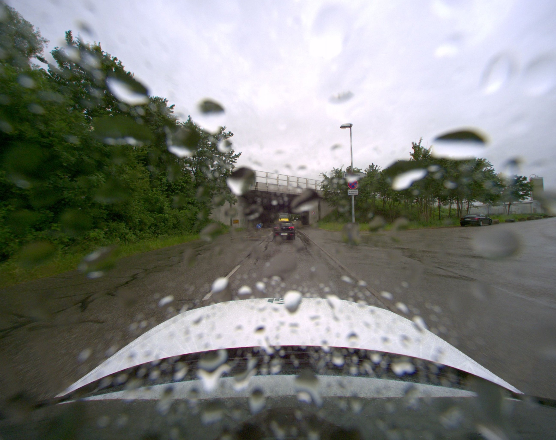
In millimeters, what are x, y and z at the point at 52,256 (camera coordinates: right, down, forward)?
(-7310, 1186, 6642)

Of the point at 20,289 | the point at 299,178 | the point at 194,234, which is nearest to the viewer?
the point at 20,289

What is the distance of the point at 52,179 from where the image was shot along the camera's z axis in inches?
305

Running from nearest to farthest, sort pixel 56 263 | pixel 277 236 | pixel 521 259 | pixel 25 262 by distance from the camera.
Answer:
pixel 25 262
pixel 56 263
pixel 521 259
pixel 277 236

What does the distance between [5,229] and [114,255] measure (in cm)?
335

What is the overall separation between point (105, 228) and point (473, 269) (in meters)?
15.7

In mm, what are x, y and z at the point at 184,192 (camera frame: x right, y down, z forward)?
(-9706, -2564, 20705)

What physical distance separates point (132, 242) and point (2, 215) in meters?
5.84

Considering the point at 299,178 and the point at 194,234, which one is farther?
the point at 299,178

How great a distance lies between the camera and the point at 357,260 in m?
7.48

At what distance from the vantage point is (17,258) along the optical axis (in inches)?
259

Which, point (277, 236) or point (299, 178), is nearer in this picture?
point (277, 236)

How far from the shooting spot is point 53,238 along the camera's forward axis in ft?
24.6

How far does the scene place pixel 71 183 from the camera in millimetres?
8472

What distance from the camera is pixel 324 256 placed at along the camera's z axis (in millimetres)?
8438

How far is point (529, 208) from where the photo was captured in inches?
2040

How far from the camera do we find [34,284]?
5.78 metres

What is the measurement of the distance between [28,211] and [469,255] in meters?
16.3

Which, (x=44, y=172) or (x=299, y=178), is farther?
(x=299, y=178)

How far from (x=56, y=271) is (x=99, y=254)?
184 centimetres

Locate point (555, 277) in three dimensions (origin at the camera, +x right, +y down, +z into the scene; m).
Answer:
(6.51, 1.38, 4.95)

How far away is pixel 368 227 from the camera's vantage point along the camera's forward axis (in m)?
24.0

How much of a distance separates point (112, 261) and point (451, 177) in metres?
41.5
